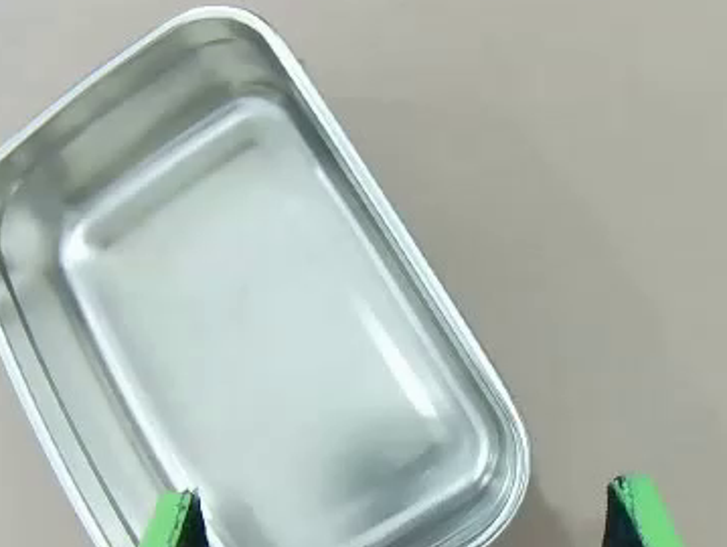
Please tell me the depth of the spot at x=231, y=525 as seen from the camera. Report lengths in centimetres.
The camera is 24.7 cm from the spot at x=231, y=525.
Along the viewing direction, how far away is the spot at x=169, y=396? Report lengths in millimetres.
Around 258 mm.
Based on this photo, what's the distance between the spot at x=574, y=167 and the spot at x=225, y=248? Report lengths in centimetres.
Looks like 12.6 cm.
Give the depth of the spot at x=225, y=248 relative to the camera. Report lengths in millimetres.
Approximately 262 mm.
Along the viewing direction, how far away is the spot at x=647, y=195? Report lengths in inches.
About 9.4 in.
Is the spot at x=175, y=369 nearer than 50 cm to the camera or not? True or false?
true
